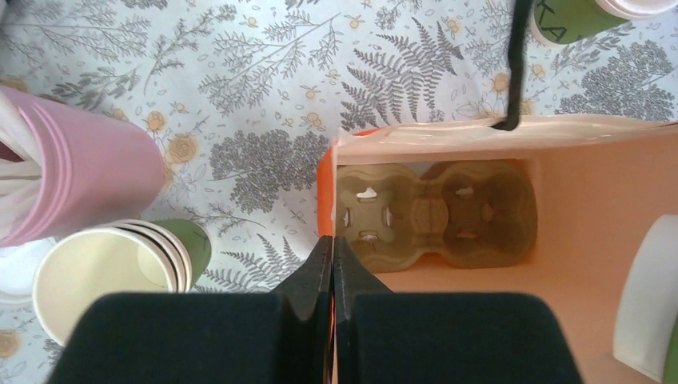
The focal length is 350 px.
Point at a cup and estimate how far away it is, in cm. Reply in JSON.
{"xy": [106, 260], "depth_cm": 28.3}
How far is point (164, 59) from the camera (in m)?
0.355
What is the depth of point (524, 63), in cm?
38.0
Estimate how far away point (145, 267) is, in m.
0.327
